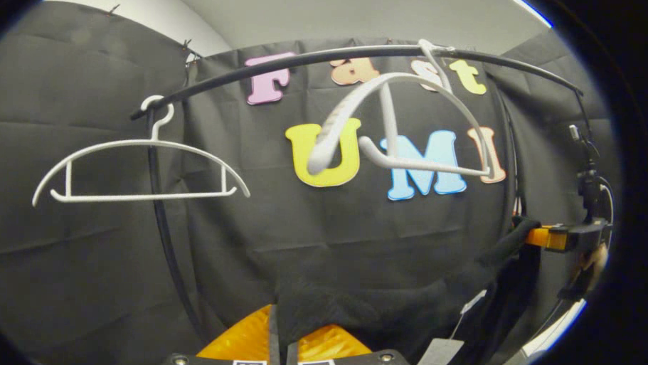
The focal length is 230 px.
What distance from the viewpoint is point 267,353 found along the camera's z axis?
70 mm

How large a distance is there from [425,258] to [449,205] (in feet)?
0.868

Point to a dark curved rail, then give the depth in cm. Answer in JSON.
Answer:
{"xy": [281, 66], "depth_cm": 26.9}

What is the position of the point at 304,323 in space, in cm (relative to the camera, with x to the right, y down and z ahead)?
(-0.7, 8.3, 9.7)

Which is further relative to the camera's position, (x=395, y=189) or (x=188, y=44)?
(x=188, y=44)

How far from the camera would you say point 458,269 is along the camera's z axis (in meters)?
0.787

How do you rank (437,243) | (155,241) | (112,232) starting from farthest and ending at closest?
(437,243)
(155,241)
(112,232)

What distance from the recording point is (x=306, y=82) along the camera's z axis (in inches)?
41.57

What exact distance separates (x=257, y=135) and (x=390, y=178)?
2.072 feet

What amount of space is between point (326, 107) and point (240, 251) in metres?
0.838

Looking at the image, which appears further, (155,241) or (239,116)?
(239,116)

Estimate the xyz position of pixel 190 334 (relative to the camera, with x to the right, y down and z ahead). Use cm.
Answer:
(-53.5, 75.3, 64.4)

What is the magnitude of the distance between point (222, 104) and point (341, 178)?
0.747m

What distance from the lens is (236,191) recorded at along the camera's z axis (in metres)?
0.923

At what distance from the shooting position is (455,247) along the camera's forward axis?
2.659ft

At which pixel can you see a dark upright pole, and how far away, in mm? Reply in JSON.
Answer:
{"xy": [166, 229], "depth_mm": 346}

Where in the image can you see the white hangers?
(141,169)

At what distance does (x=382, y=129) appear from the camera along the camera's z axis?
0.975 metres

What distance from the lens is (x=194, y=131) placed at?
984 millimetres

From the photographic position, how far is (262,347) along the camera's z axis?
7.4cm
